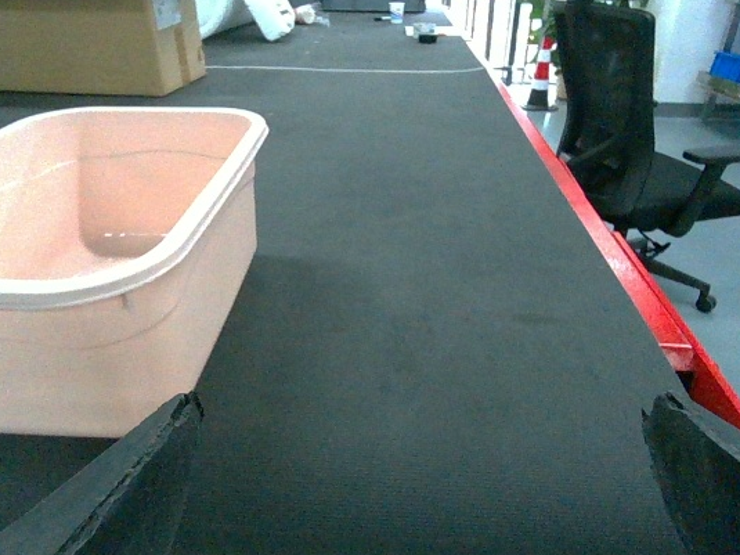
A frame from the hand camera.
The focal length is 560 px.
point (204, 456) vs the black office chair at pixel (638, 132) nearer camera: point (204, 456)
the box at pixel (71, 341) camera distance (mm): 303
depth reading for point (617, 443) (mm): 386
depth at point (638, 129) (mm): 1530
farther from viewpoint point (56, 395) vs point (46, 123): point (46, 123)
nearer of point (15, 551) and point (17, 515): point (15, 551)
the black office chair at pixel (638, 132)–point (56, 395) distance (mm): 1595
